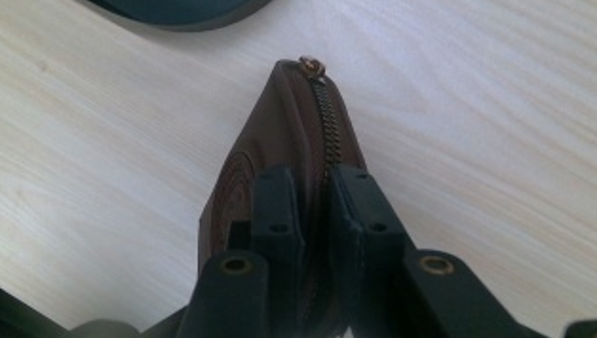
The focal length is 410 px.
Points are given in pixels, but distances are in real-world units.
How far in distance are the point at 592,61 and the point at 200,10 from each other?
0.201 m

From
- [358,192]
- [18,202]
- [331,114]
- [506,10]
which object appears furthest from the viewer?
[18,202]

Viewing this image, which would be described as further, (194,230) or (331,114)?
(194,230)

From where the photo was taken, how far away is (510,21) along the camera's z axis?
21.3 centimetres

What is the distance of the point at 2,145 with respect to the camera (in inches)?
9.73

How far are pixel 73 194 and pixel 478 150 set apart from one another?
239mm

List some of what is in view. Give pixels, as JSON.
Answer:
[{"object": "pouch", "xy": [274, 150]}]

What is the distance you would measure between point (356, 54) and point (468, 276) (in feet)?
0.557

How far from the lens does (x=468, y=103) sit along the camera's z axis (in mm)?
222

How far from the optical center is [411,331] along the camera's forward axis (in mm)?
70

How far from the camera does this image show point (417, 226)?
23.6cm

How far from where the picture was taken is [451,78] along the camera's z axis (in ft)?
0.722

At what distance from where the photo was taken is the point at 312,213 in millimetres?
124

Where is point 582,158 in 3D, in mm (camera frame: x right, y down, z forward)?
(147, -5, 223)

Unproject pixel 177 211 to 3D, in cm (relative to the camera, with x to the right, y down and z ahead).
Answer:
(-7.3, 2.6, 24.6)

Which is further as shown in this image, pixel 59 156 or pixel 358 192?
pixel 59 156

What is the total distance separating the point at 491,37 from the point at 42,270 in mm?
301

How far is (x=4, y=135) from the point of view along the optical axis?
0.246 meters
